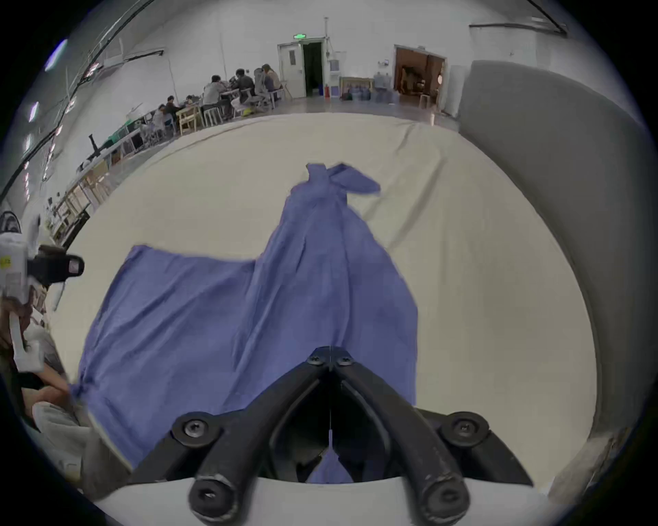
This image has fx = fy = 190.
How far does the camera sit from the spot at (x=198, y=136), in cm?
Depth: 82.0 centimetres.
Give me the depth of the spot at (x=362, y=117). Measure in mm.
Depth: 818 millimetres.
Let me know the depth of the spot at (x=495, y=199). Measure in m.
Roughly 0.382 metres from the viewpoint.
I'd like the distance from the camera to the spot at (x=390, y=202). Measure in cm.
34.4 centimetres, roughly.
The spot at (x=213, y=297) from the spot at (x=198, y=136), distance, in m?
I'd say 1.167 metres.
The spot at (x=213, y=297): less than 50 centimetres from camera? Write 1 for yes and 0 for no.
1
